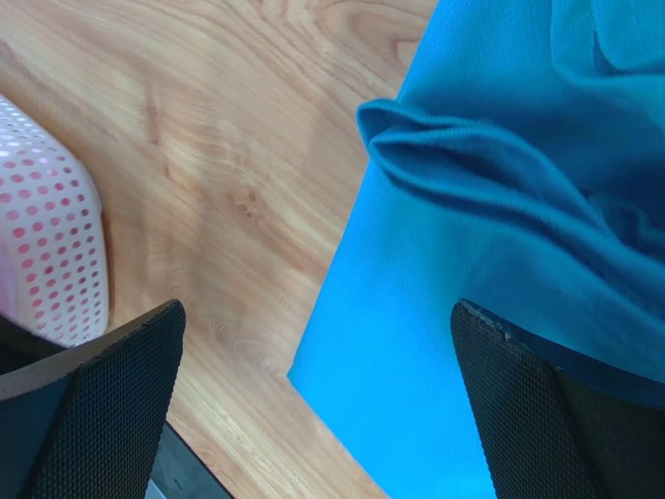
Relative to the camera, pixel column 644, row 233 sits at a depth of 12.1 centimetres.
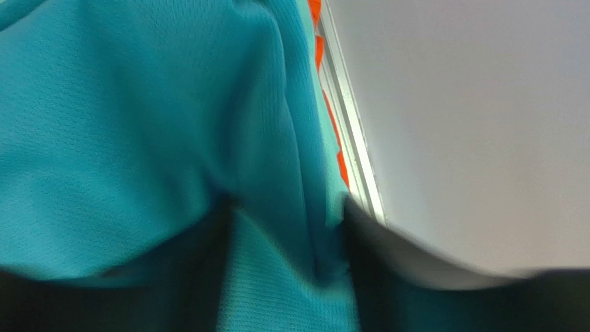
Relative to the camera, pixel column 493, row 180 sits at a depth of 25.7 centimetres.
